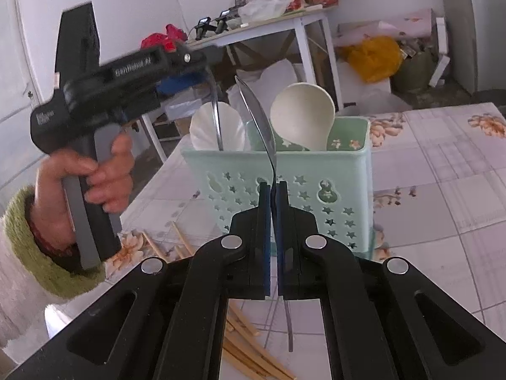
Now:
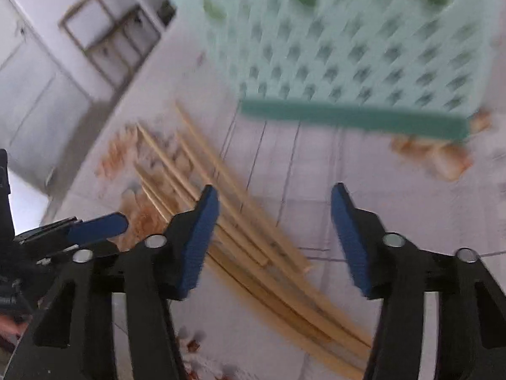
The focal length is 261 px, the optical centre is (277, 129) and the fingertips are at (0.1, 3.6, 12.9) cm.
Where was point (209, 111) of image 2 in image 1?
[201, 236]
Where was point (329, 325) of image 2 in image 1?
[268, 365]
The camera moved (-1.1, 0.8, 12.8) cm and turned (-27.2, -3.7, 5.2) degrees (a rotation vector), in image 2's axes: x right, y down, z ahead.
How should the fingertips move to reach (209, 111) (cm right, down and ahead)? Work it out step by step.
Same point in image 1: (201, 236)
Lens distortion: too large to triangulate
Estimated depth ≈ 26.2 cm
Right of the camera ≈ -7.0 cm
Down from the camera ≈ -1.8 cm
From the fingertips = (right, down, depth) - fingertips = (-7.0, -1.8, 26.2) - (0.1, 3.6, 12.9) = (-7.1, -5.4, 13.3) cm
Would closing now pinch that exact spot? no
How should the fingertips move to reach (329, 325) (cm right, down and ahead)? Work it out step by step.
Same point in image 1: (268, 365)
Lens distortion: too large to triangulate
Estimated depth ≈ 11.2 cm
Right of the camera ≈ 2.9 cm
Down from the camera ≈ 10.9 cm
From the fingertips = (right, down, depth) - fingertips = (2.9, 10.9, 11.2) - (0.1, 3.6, 12.9) = (2.8, 7.3, -1.7) cm
Would closing now pinch that exact spot? no
